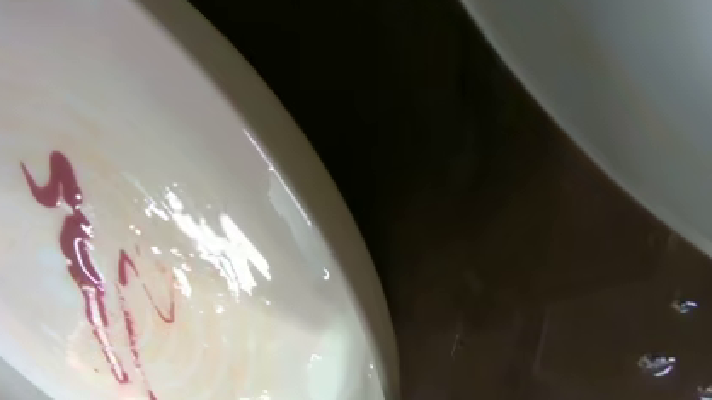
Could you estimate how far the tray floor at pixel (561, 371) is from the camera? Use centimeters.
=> 10.0
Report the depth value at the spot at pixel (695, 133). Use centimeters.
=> 7.2
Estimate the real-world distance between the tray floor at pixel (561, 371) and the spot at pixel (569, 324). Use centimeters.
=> 1.2
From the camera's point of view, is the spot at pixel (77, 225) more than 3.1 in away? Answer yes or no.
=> yes
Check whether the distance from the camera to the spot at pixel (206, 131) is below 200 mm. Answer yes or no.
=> yes
